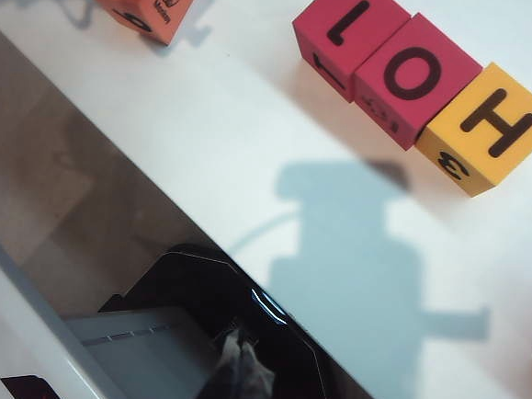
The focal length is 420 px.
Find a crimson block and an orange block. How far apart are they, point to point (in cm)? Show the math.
Crimson block: at (405, 83), depth ~ 23.8 cm
Orange block: at (152, 5), depth ~ 29.2 cm
Gap in the image plane ~ 17.4 cm
Depth gap = 29.2 - 23.8 = 5.4 cm
Straight-line distance = sqrt(gap in the image plane**2 + depth gap**2) = sqrt(17.4**2 + 5.4**2) = 18.2 cm
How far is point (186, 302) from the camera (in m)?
0.932
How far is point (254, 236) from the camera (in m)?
0.297
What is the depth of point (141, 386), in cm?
55.1
